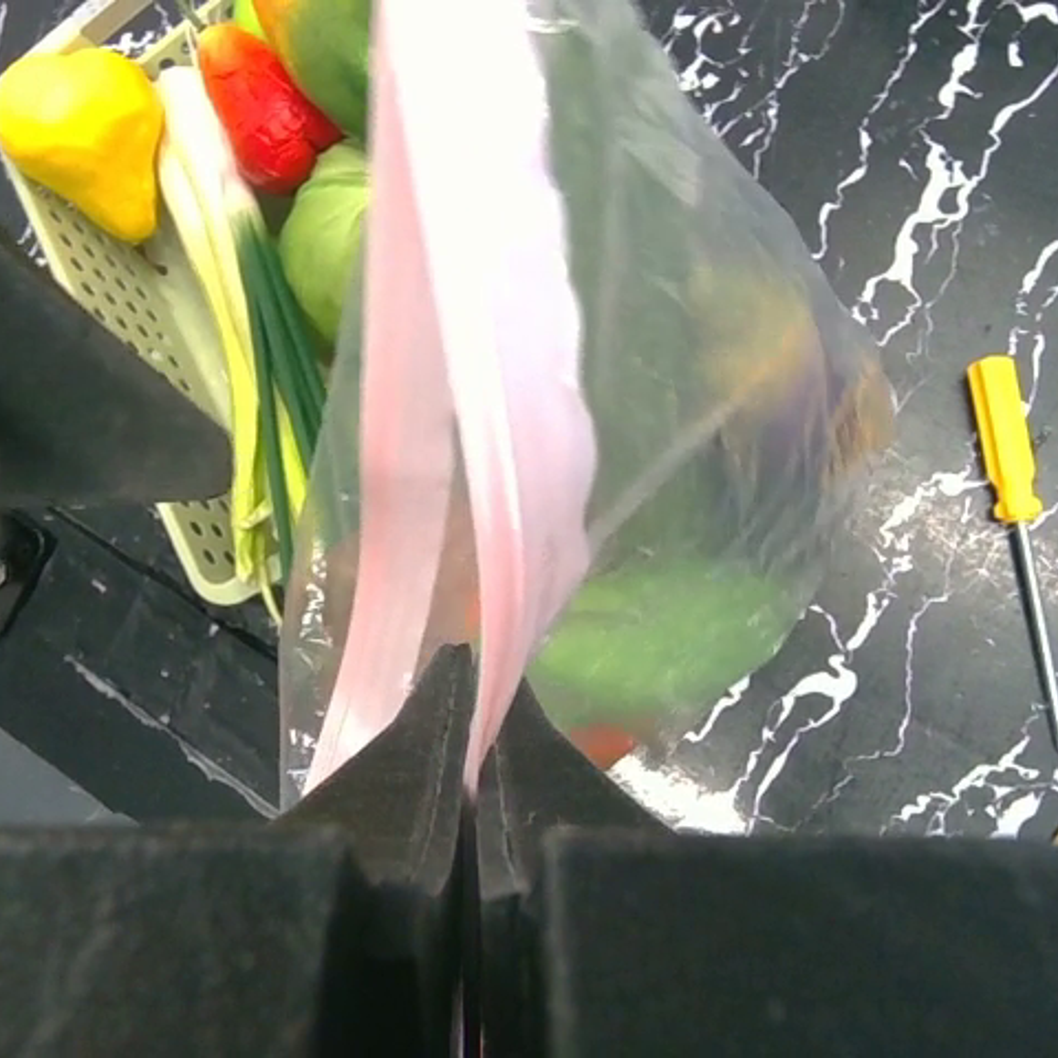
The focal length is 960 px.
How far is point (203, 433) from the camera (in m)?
0.186
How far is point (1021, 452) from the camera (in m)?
0.386
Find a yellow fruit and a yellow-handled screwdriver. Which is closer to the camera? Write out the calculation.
Yellow fruit: at (78, 122), depth ~ 42.7 cm
Yellow-handled screwdriver: at (1003, 444), depth ~ 38.7 cm
Comparison: 38.7 < 42.7
Answer: yellow-handled screwdriver
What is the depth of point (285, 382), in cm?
40.1
